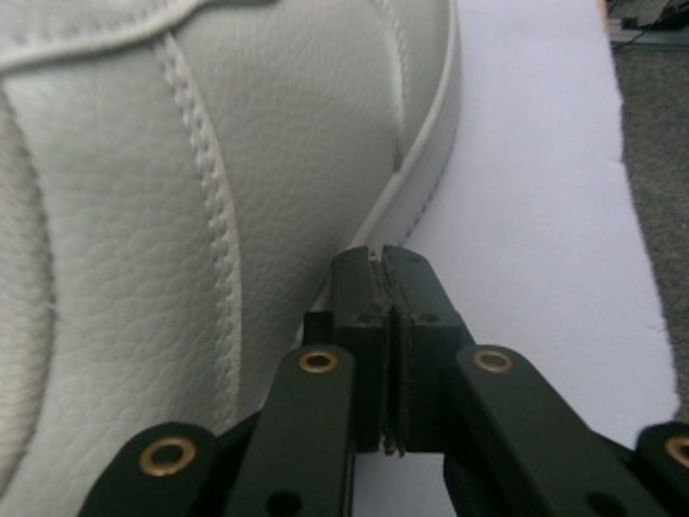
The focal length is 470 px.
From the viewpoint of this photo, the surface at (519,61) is 18 cm away.
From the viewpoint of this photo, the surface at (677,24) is 106 cm away.
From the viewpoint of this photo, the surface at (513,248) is 14 cm away.
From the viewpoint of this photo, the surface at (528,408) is 6 cm away.
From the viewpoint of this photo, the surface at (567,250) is 14 cm away.
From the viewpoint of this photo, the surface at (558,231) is 15 cm away.
